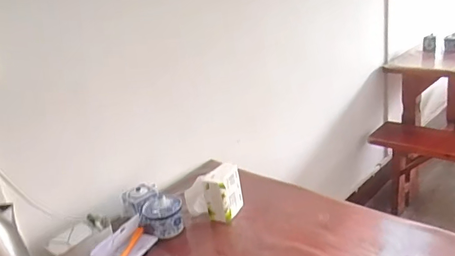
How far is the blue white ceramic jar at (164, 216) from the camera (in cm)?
97.9
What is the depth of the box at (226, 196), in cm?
101.0
